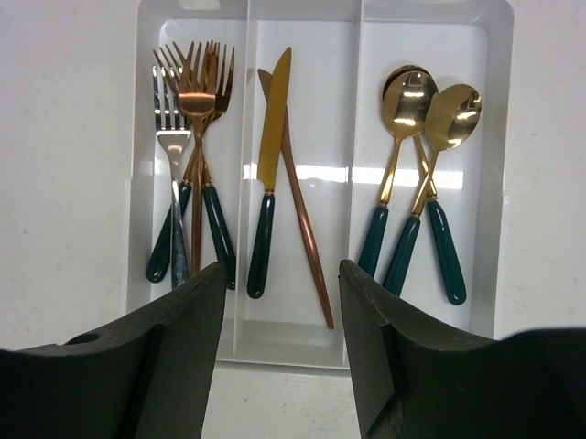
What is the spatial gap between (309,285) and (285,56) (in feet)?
0.594

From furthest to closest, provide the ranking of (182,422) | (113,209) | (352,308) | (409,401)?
(113,209)
(352,308)
(182,422)
(409,401)

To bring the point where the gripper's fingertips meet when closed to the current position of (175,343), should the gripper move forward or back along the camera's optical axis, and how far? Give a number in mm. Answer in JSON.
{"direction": "back", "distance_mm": 65}

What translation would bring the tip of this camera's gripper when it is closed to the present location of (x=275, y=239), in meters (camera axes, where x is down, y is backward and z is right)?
(-0.006, -0.139, -0.010)

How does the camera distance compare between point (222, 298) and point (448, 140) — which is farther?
point (448, 140)

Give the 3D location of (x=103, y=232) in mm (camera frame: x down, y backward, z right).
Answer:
(9, -301, -160)

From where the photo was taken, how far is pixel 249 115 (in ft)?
0.920

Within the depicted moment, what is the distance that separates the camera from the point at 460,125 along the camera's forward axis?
0.829 feet

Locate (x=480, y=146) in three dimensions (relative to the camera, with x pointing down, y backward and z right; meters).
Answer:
(-0.058, -0.277, 0.143)

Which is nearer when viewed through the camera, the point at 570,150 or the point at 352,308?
the point at 352,308

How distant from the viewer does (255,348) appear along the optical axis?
28.2 centimetres

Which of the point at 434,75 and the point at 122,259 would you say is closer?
the point at 434,75

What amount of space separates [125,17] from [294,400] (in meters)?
0.343

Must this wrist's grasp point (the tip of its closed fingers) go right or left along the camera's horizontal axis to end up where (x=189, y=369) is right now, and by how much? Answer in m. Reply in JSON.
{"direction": "left", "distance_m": 0.022}

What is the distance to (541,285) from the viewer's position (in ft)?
0.928

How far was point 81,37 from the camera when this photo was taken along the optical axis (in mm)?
295

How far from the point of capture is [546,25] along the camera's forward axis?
0.274 m

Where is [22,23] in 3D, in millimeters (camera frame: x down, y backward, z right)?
(-165, -297, -226)

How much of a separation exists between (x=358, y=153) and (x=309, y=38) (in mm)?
97

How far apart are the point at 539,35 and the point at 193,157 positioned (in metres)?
0.283

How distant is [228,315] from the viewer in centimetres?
29.3

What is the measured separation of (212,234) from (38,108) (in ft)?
0.604

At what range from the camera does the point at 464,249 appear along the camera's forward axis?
28.0 centimetres

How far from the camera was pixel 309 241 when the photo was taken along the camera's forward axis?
0.926 feet

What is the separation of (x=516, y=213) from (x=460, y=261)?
0.059 m

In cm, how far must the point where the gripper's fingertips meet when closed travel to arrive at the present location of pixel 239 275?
14.0

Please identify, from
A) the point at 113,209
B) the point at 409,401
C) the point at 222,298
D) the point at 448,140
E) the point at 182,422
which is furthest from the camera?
the point at 113,209
